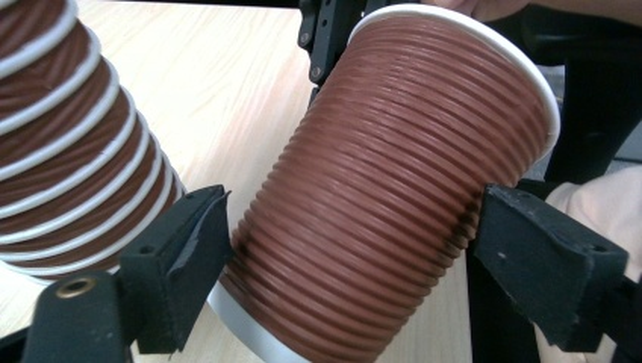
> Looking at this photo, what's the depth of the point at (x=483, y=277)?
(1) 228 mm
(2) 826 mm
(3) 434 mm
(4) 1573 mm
(1)
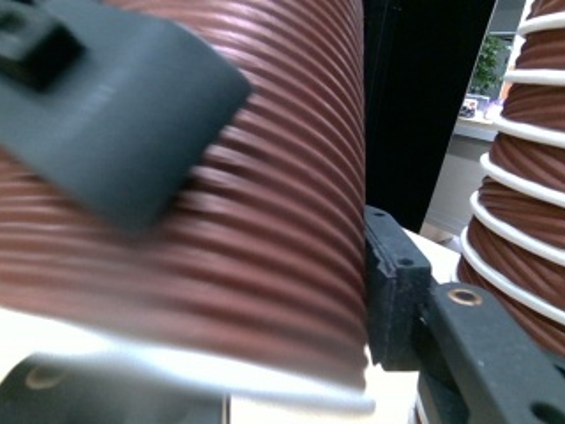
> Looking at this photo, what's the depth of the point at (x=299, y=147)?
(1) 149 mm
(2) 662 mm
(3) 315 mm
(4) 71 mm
(4)
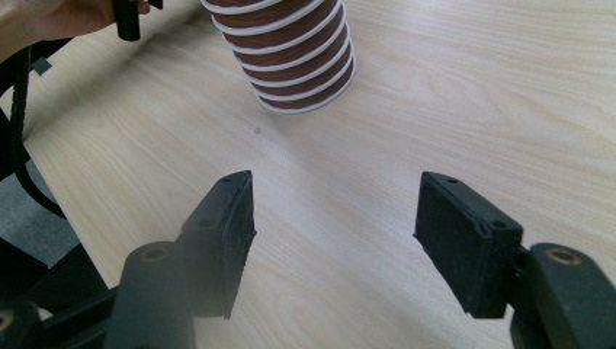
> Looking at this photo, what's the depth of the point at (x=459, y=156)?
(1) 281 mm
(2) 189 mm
(2)
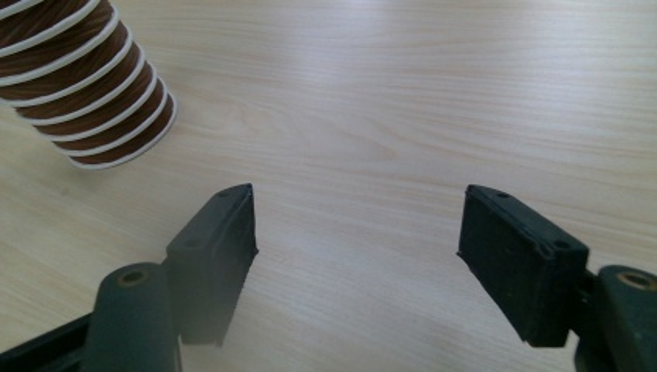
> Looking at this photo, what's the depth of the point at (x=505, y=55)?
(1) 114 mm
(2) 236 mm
(2)
